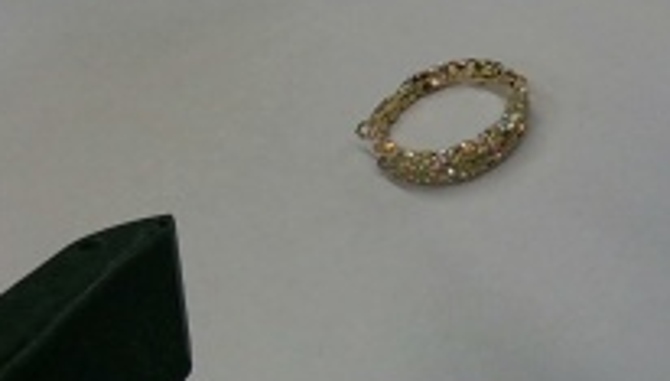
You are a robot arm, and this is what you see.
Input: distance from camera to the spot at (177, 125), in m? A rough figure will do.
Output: 0.24 m
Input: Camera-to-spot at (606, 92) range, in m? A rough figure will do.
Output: 0.18 m
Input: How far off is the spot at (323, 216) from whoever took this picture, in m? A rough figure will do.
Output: 0.19 m
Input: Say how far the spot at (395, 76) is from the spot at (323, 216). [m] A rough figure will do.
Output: 0.06 m
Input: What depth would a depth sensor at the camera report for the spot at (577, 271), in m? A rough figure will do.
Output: 0.15 m
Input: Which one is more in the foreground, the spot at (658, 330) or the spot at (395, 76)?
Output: The spot at (658, 330)
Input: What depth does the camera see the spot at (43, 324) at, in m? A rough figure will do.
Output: 0.07 m
